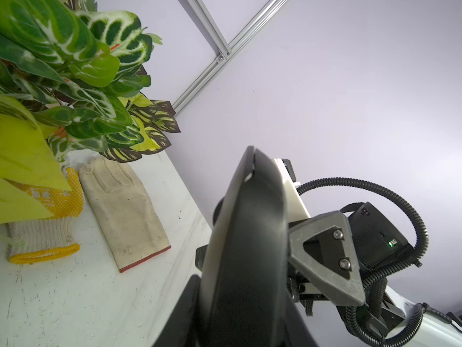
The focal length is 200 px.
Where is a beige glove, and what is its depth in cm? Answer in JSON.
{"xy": [115, 192], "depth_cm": 42.8}
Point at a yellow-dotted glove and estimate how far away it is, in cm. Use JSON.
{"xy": [44, 236], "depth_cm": 28.6}
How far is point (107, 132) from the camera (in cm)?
18.1
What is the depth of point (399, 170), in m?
0.58
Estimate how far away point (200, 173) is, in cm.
76.9
